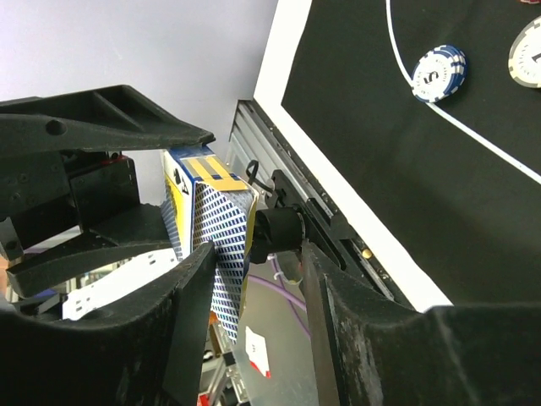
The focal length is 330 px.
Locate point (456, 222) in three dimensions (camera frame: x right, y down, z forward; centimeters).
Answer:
(15.5, 1.5, 27.7)

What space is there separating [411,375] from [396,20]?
0.35 m

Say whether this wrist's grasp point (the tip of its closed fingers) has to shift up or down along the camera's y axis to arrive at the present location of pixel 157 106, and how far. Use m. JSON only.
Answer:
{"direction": "up", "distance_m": 0.082}

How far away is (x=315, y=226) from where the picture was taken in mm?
448

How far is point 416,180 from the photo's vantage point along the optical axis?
30.9 cm

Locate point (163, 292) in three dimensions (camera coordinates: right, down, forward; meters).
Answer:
(-0.029, 0.024, 0.089)

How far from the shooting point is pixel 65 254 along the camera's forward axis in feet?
0.67

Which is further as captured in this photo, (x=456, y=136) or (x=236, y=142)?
(x=236, y=142)

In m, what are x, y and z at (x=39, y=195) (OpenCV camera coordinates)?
(-0.140, -0.005, 0.197)

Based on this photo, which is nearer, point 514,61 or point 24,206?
point 24,206

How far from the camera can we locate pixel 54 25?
0.44 m

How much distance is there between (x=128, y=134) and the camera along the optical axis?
0.18 meters

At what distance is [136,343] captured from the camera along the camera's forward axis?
0.195 ft

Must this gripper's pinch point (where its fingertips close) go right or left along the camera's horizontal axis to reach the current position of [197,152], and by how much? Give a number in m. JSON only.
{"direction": "left", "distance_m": 0.035}

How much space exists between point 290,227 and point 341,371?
1.268ft

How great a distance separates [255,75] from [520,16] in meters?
0.45

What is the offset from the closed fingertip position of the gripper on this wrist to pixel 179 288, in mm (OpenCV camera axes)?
(-20, 4, -58)

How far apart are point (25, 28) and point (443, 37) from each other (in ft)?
1.65

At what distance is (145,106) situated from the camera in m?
0.21

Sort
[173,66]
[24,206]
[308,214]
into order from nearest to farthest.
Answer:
[24,206]
[308,214]
[173,66]

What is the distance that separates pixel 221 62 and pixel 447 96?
41.0 centimetres

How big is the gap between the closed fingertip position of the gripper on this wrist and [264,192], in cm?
41.9

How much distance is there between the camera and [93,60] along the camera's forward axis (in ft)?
1.61

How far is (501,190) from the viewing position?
0.24 metres

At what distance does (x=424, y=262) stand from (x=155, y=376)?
0.956ft

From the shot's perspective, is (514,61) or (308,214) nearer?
(514,61)

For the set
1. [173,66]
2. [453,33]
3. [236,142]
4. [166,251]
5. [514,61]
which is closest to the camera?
[514,61]
